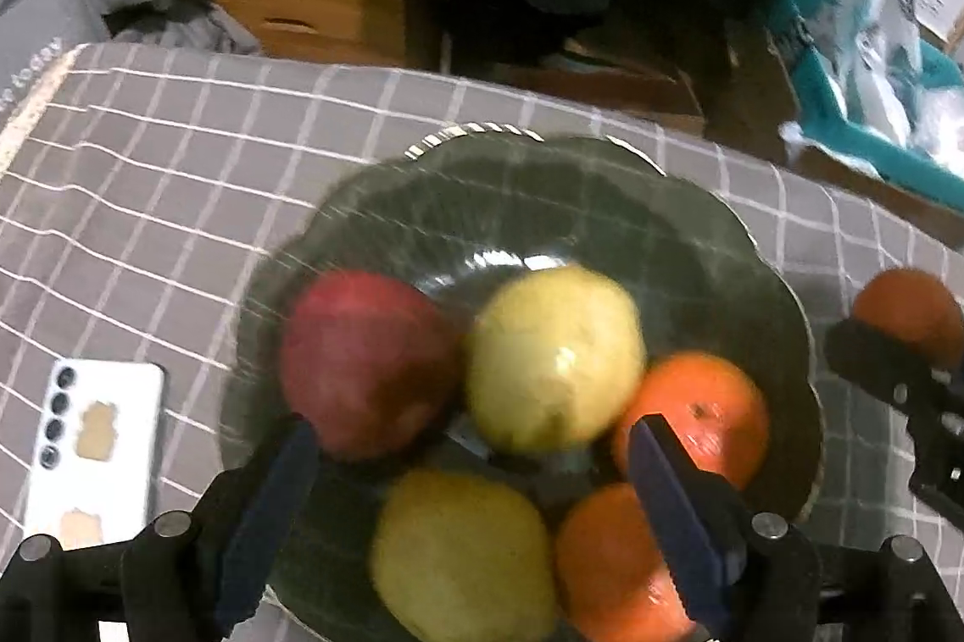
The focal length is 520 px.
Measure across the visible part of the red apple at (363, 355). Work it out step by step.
Real size ≈ 7.1 cm
Edges: (303, 288), (429, 427)
Size in the image = √((429 - 303)² + (427 - 288)²) = 188 px
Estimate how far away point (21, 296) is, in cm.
22.4
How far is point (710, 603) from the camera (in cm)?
6.4
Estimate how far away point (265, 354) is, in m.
0.198
